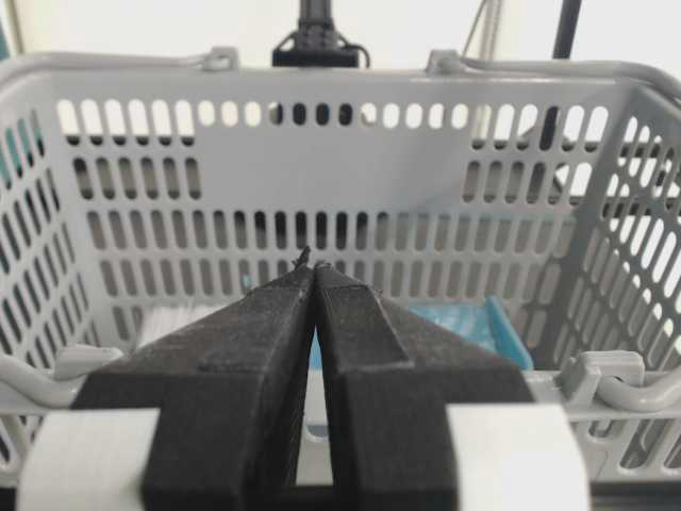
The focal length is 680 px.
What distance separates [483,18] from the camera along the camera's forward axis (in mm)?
1062

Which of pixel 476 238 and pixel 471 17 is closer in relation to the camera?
pixel 476 238

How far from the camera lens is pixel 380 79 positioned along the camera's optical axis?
17.45 inches

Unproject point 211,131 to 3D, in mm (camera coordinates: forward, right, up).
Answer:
(480, -83, 85)

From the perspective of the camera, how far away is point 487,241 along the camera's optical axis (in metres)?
0.550

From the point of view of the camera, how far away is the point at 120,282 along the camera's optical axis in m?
0.539

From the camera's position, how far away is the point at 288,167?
1.641 feet

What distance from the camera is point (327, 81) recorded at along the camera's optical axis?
0.444m

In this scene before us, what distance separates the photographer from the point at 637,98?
0.447 m

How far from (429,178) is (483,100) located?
0.078 meters

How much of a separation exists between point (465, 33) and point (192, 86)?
737 millimetres

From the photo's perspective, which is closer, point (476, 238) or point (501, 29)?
point (476, 238)

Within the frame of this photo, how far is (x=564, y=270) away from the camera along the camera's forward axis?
0.549 metres

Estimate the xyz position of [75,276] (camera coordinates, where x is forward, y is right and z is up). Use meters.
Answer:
(0.498, -0.187, -0.018)

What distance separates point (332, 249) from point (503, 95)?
177mm

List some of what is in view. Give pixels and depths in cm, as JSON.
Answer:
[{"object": "dustpan", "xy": [467, 325], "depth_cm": 48.3}]

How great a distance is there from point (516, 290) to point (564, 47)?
0.588m
